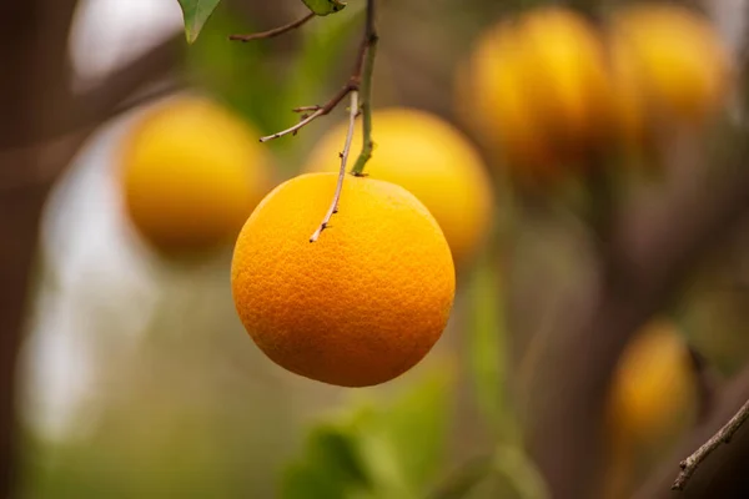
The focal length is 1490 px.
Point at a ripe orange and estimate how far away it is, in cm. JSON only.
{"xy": [343, 281], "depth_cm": 49.2}
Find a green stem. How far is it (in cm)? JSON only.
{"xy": [366, 107], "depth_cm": 53.1}
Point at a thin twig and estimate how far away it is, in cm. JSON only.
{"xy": [342, 166], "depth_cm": 48.8}
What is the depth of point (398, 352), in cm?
50.1
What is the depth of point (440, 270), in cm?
50.8
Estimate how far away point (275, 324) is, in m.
0.496
